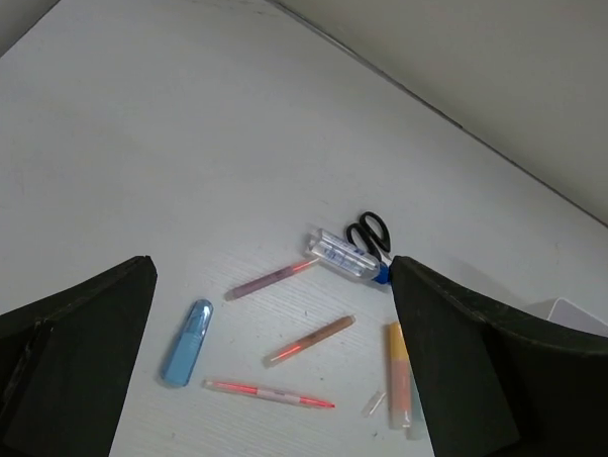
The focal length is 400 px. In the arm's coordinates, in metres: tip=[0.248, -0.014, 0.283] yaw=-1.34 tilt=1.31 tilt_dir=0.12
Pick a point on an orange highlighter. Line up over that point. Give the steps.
Orange highlighter: at (400, 366)
Where the gripper would land: (172, 340)
Gap right in the image ≈ 0.262 m
Gap up in the image ≈ -0.021 m
Image right, in the arm's axes = (cos(yaw), sin(yaw)) = (cos(-1.34), sin(-1.34)) = (0.229, -0.973)
Image up, in the arm's axes = (-sin(yaw), cos(yaw)) = (0.973, 0.229)
Move = gap right · image right + gap up · image up = 0.262 · (0.229, -0.973) + (-0.021) · (0.973, 0.229) = (0.040, -0.260) m
New position = tip + move = (0.248, -0.014) + (0.040, -0.260) = (0.288, -0.274) m
Distance to move = √(0.040² + (-0.260)²) = 0.263 m
Lined up before the move (within 0.02 m)? 0.263 ≥ 0.02, so no
